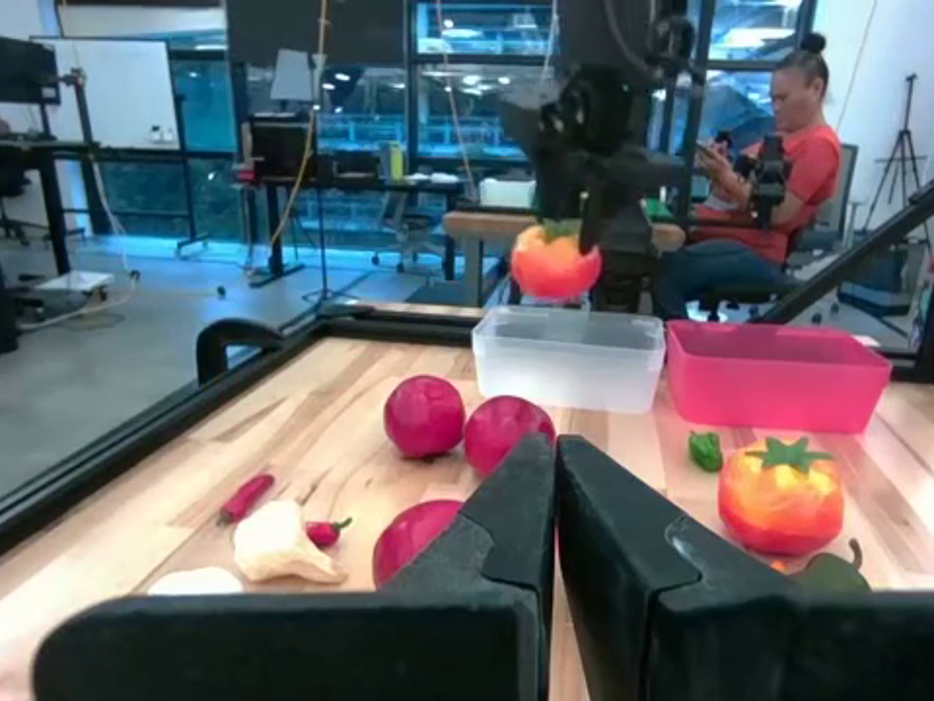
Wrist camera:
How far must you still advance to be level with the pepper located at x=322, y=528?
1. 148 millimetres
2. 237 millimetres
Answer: 2.
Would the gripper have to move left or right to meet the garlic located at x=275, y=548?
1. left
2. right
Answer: 1.
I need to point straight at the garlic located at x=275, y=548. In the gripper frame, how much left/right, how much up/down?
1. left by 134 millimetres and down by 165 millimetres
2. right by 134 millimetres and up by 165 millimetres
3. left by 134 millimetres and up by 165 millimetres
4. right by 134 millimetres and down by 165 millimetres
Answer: 1.
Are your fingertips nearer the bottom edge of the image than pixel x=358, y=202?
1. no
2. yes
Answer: 2.
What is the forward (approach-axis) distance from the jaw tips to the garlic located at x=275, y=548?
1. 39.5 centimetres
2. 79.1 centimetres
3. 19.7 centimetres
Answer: 3.
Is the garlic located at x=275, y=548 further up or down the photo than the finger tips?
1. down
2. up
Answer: 1.
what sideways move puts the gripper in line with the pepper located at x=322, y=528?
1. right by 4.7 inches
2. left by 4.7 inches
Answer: 2.
